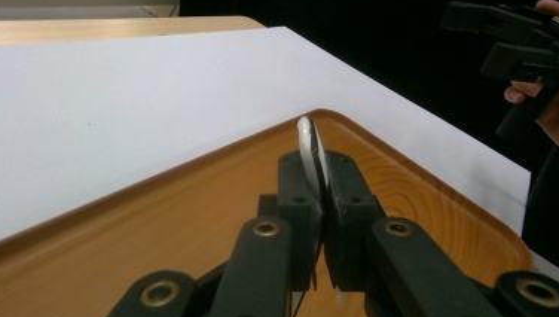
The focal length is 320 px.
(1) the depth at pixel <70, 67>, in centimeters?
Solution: ~32.6 centimeters.
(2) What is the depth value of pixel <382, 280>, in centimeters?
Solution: ~7.0 centimeters.
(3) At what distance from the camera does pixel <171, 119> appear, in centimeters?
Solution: ~31.2 centimeters.
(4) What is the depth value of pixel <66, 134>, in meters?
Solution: ~0.257 meters.
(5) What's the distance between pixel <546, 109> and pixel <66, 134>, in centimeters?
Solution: ~43.8 centimeters.
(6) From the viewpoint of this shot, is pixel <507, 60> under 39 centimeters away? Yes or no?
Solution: Yes.
